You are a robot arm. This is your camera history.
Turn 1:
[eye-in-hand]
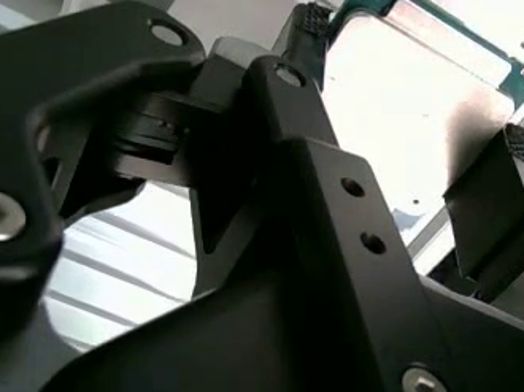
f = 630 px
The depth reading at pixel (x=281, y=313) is 8 cm.
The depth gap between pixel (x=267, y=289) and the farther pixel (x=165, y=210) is 27 cm.
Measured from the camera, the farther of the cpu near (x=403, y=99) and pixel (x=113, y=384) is the cpu near (x=403, y=99).
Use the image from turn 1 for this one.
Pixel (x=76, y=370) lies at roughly 6 cm from the camera.
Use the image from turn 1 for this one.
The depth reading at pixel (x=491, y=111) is 14 cm.
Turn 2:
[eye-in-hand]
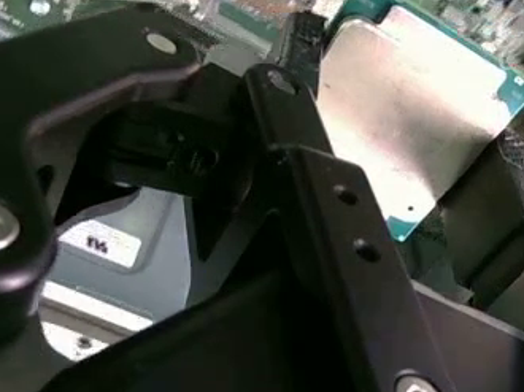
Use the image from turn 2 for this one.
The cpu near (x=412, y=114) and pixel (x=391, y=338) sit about 8 cm from each other.
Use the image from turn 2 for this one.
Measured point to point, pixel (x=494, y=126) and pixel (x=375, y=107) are 3 cm apart.
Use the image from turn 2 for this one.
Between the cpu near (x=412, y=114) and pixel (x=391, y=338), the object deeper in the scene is the cpu near (x=412, y=114).
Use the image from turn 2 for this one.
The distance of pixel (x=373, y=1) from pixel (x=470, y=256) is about 6 cm.
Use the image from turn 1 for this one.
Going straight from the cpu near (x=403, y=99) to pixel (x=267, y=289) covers 8 cm.
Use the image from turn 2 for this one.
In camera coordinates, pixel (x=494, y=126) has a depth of 14 cm.
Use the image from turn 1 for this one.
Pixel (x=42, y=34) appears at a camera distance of 10 cm.
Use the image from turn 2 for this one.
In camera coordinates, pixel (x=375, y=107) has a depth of 14 cm.
